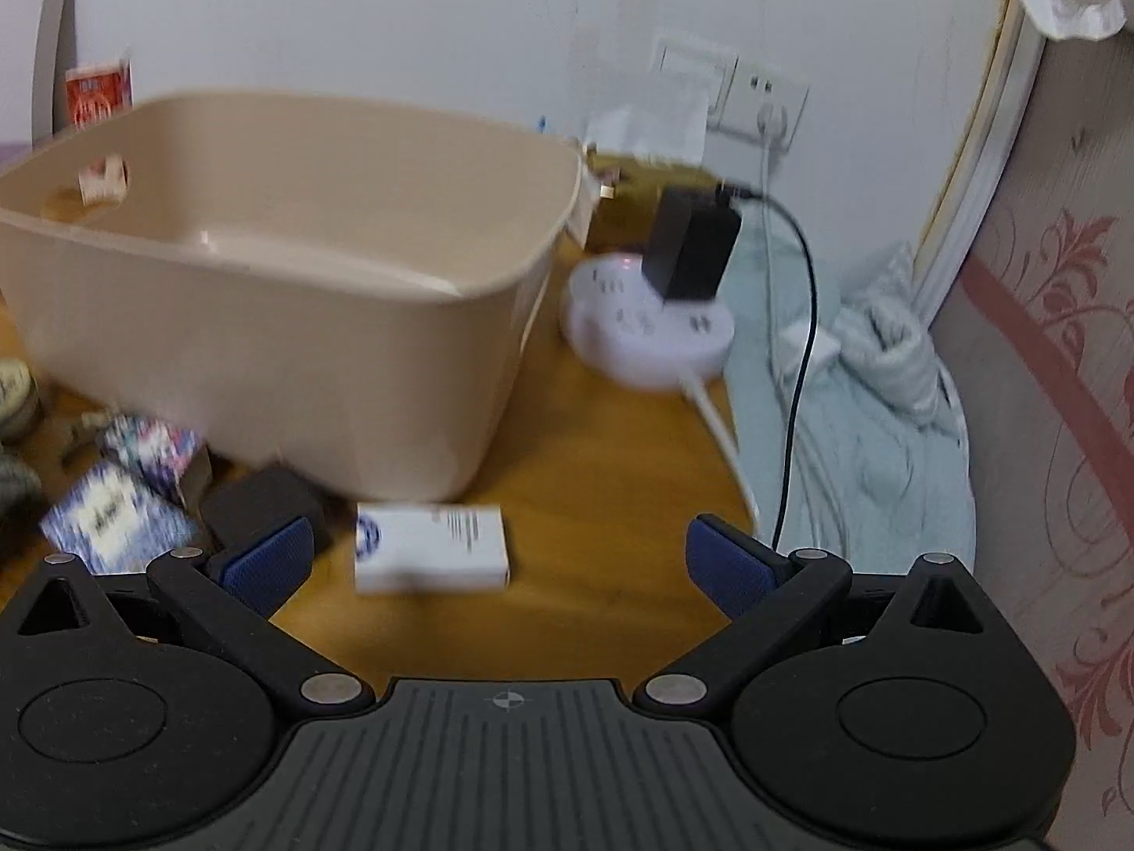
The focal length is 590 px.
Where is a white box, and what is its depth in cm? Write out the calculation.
Pixel: (410, 549)
Edges: (355, 548), (505, 548)
Size in pixels = 505 − 355 = 150 px
Physical size ≈ 5.9 cm
Distance from the camera = focal length × physical size / size in pixels = 590 × 5.9 / 150 = 23.2 cm
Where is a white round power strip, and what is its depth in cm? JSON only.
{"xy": [640, 340], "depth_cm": 32.7}
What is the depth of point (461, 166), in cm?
33.2
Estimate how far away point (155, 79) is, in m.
0.601
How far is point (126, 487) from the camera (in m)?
0.204
